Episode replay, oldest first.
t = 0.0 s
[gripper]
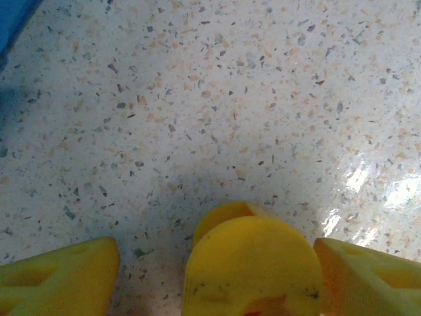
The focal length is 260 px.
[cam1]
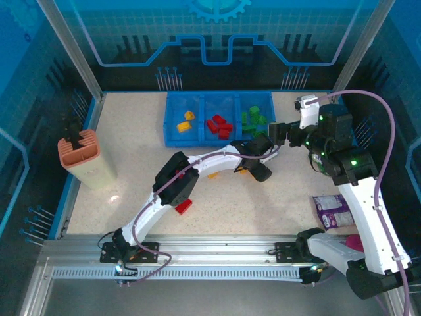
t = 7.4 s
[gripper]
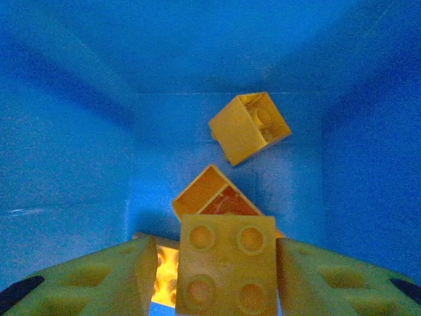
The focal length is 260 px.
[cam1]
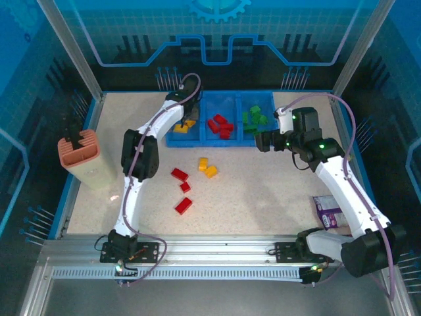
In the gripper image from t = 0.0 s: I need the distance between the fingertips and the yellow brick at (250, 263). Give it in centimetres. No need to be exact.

Approximately 3 centimeters.

